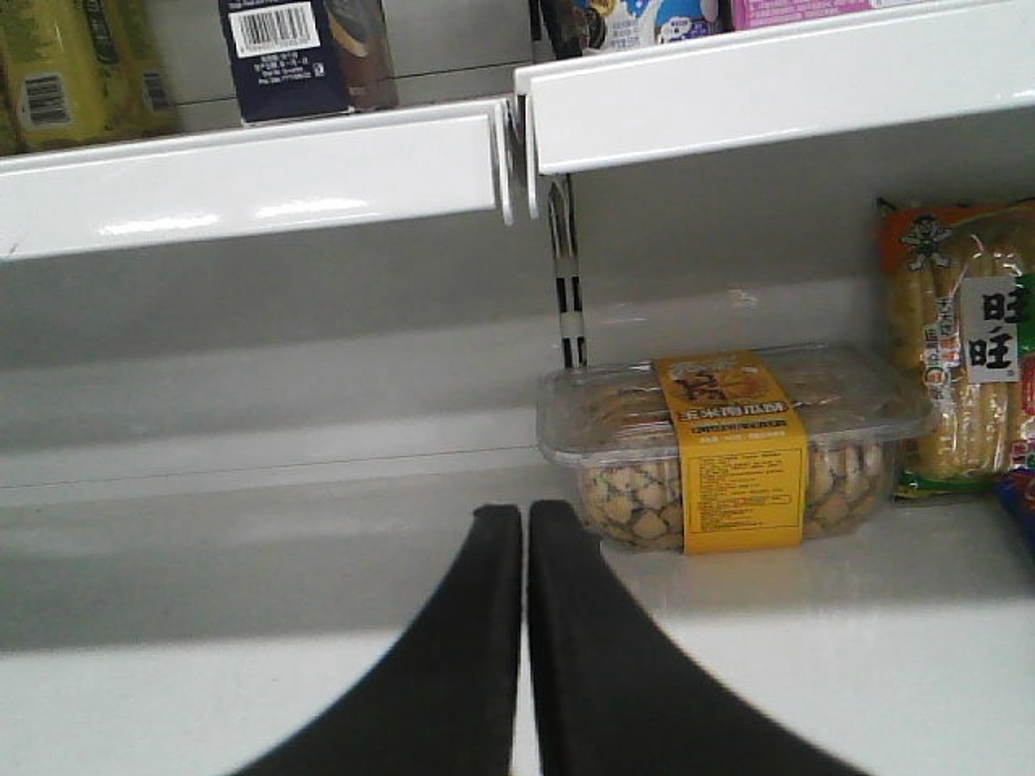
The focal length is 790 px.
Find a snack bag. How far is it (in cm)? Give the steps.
Pixel: (958, 262)
Opposite edges: (957, 208), (972, 491)
Span in pixels = sqrt((972 - 957)^2 + (491 - 208)^2) = 283 px
Actual span ≈ 18.9 cm
Depth = focal length * actual span / span in pixels = 790 * 18.9 / 283 = 52.8 cm
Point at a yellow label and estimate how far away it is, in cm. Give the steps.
Pixel: (741, 435)
Opposite edges: (681, 460), (806, 439)
Span in pixels = sqrt((806 - 681)^2 + (460 - 439)^2) = 127 px
Actual span ≈ 7.2 cm
Depth = focal length * actual span / span in pixels = 790 * 7.2 / 127 = 44.8 cm
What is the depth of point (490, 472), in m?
0.667
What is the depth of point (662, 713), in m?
0.066
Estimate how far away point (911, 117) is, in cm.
21.1
